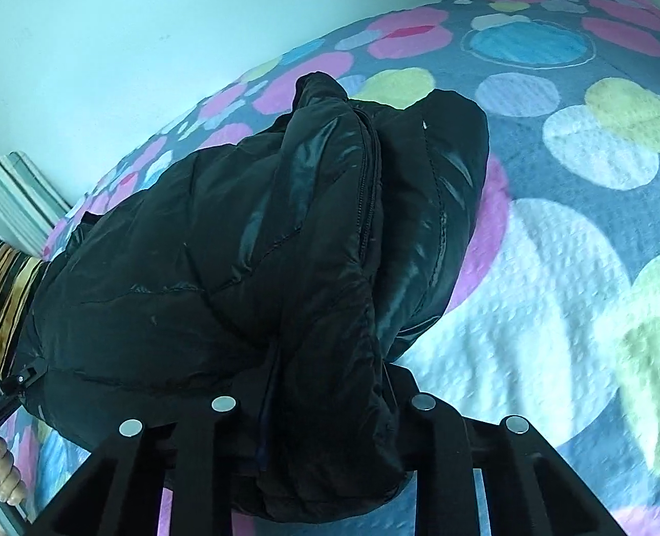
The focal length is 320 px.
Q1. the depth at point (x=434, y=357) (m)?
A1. around 0.128 m

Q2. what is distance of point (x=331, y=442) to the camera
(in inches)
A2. around 3.1 in

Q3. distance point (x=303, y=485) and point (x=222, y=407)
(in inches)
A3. around 1.5 in

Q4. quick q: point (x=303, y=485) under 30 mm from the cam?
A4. no

